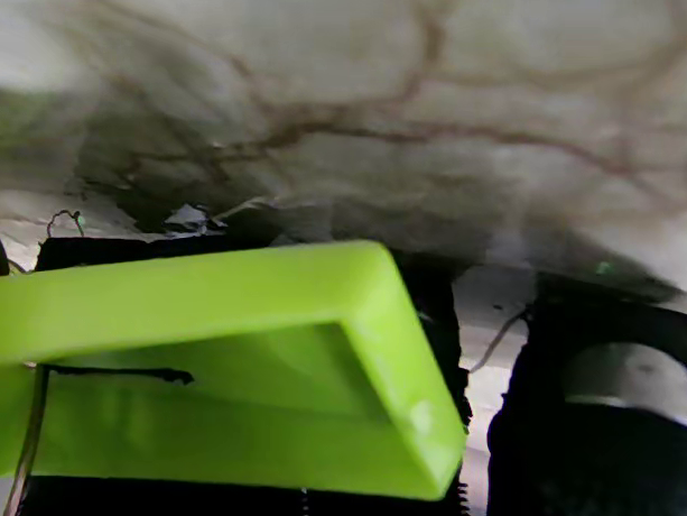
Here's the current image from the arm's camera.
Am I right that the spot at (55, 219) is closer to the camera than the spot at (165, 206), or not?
no
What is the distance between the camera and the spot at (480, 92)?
about 4.2 cm
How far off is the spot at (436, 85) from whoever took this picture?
about 4.3 cm
